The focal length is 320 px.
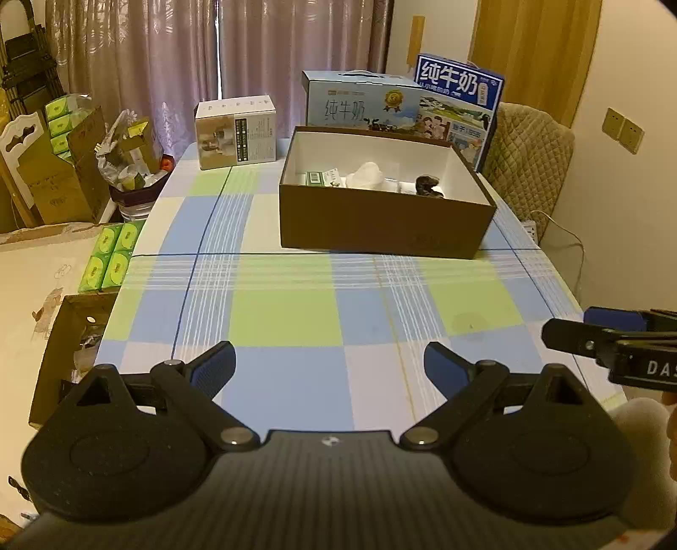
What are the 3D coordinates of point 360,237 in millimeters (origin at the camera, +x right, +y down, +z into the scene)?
(44, -51, 495)

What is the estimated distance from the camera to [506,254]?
552mm

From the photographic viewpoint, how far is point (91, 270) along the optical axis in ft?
2.16

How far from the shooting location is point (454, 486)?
0.145ft

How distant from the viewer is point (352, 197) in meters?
0.44

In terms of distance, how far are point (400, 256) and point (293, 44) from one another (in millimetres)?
1343

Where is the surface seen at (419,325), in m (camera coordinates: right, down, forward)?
(0.121, 0.077, 0.425)

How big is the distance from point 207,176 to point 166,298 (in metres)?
0.34

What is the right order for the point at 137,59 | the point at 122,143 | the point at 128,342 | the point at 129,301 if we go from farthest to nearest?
the point at 137,59 → the point at 122,143 → the point at 129,301 → the point at 128,342

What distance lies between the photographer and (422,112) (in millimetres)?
734

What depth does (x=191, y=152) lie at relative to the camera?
2.386ft

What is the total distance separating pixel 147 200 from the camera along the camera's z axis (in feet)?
3.44

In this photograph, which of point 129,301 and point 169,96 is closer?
point 129,301

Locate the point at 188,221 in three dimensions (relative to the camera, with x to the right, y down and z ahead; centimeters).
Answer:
(-26.6, -9.2, 54.4)

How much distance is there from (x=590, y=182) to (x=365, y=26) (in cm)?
118.5

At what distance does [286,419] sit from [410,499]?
31.0 cm

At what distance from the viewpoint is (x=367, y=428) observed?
31.9cm

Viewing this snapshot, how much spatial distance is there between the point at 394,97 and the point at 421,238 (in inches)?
15.23

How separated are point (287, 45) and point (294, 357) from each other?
1501mm

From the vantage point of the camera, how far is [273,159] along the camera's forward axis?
2.336 ft

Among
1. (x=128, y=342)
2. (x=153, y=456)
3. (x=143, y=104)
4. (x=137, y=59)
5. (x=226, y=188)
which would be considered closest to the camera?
(x=153, y=456)

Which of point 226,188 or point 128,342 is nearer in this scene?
point 128,342

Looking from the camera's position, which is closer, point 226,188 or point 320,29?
point 226,188
